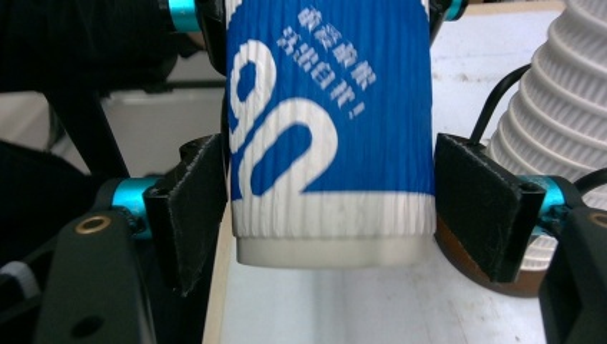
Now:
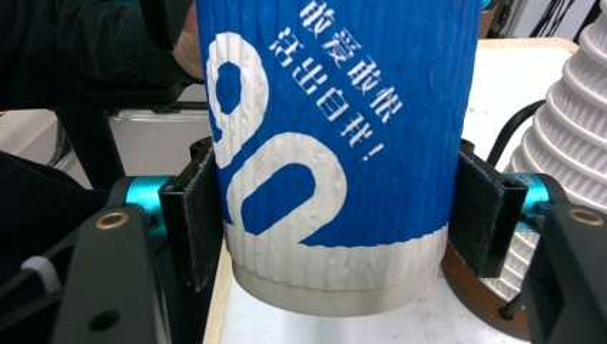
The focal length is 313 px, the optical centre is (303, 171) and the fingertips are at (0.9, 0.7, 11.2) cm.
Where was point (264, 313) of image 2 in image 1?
[265, 282]
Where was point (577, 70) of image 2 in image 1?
[561, 32]
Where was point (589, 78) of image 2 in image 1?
[572, 39]
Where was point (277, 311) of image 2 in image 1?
[279, 273]
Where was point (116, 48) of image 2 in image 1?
[114, 21]
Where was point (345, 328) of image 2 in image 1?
[341, 293]
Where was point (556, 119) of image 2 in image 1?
[540, 82]
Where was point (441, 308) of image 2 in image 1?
[432, 270]
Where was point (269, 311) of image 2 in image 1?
[272, 276]
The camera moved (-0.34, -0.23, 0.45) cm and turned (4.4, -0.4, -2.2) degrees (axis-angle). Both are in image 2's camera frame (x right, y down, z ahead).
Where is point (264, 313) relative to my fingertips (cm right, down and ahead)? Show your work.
Same point in image 1: (265, 282)
Lens distortion: small
Without the rotation = (265, 282) rotated by (-4.4, 0.4, 2.2) degrees = (261, 308)
Parallax in y = 308 − 313 = -5 px, too small to triangulate
Estimated depth ≈ 22.5 cm
Right of the camera = (x − centre x) × depth / focal length = (264 − 303) × 22.5 / 313 = -2.8 cm
Down from the camera = (y − centre y) × depth / focal length = (313 − 171) × 22.5 / 313 = 10.2 cm
From the fingertips = (right, down, depth) − fingertips = (-2.8, 10.2, 22.5) − (0.9, 0.7, 11.2) = (-3.7, 9.5, 11.3) cm
Between the fingers? no
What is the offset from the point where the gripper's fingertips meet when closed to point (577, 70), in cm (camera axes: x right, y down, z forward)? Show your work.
Same point in image 1: (561, 32)
Lens distortion: small
Without the rotation = (561, 32) rotated by (-4.4, 0.4, 2.2) degrees = (562, 69)
Parallax in x = 562 − 577 = -15 px
Pixels from centre = 562 − 303 = 259 px
Depth = (focal length × move right − pixels from centre × move ahead) / parallax = (313 × (-0.34) − 259 × 0.45) / (-15) = (-106.42 − 116.55) / (-15) = -222.97 / (-15) = 14.9 cm
Right of the camera ≈ 13.2 cm
Down from the camera ≈ -4.8 cm
From the fingertips = (right, down, depth) − fingertips = (13.2, -4.8, 14.9) − (0.9, 0.7, 11.2) = (12.3, -5.5, 3.7) cm
Between the fingers? no
